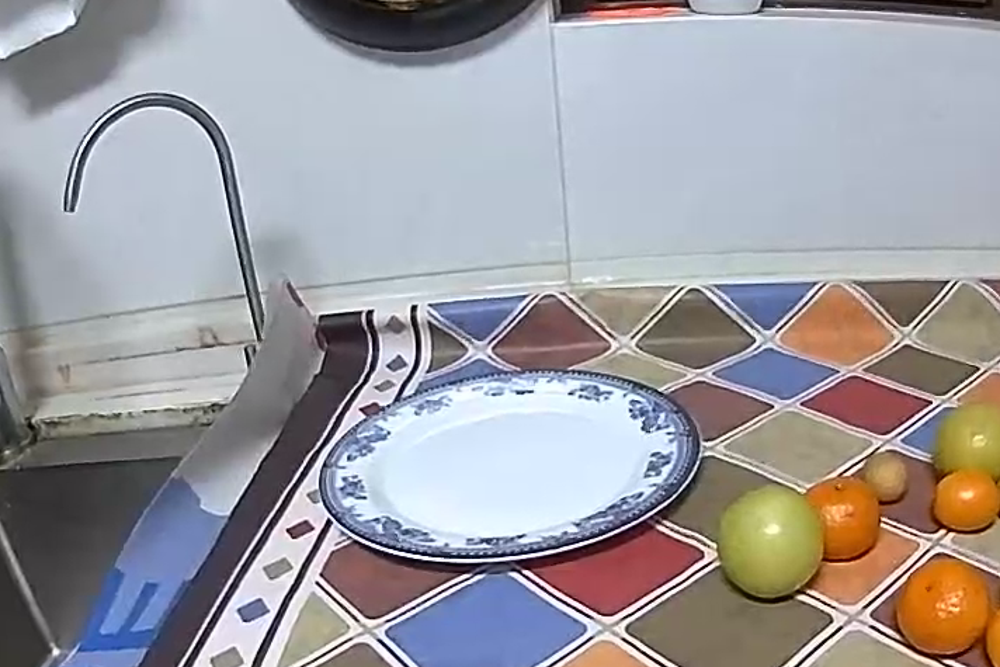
(1) Does the right side of the frame lie nearer to the green fruit seen at <770, 531> than the left side does?
Solution: Yes.
(2) If I nudge the green fruit seen at <770, 531> closer to the big yellow-green fruit seen at <972, 436>, which way does it travel in the photo, right or left?
Solution: Right.
